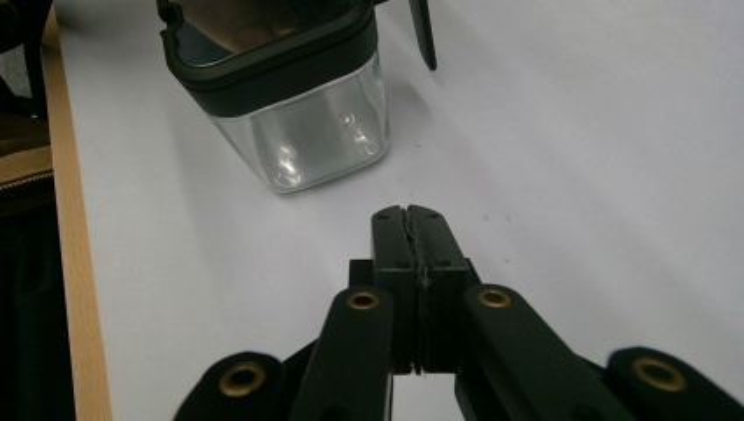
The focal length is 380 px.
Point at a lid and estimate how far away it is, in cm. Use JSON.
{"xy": [257, 49], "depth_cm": 12.1}
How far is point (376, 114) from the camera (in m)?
0.17
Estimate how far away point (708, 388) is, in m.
0.05
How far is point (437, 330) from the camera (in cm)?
7.7
